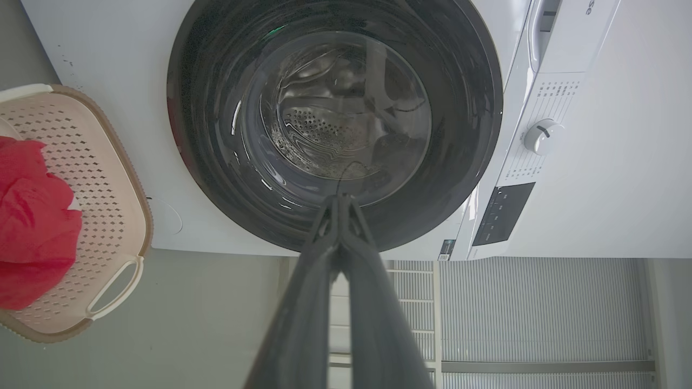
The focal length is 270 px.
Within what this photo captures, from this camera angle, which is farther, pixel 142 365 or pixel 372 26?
pixel 142 365

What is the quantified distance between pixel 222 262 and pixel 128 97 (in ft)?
2.498

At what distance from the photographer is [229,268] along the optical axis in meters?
1.089

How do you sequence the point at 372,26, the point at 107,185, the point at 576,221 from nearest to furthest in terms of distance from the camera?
the point at 372,26 → the point at 107,185 → the point at 576,221

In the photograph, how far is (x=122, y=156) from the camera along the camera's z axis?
16.49 inches

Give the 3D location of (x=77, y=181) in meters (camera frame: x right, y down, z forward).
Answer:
(-0.448, -0.011, 0.431)

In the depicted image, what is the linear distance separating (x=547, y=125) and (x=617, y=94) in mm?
127

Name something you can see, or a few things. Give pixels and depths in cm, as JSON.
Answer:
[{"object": "door", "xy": [216, 135], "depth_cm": 42.9}, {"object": "knob", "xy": [542, 136], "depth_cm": 42.1}]

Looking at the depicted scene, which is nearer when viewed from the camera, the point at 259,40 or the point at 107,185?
the point at 259,40

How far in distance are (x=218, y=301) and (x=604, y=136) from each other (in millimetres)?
1208

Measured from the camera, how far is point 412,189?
1.552 ft

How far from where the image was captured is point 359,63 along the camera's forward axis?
16.25 inches

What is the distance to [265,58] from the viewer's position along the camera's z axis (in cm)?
39.7

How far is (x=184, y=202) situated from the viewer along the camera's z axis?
0.545 metres

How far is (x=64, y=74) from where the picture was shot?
407 millimetres

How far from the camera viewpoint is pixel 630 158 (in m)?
0.479

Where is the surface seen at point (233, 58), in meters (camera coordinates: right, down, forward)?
(-0.153, -0.181, 0.369)

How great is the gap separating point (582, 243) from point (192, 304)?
112.2cm
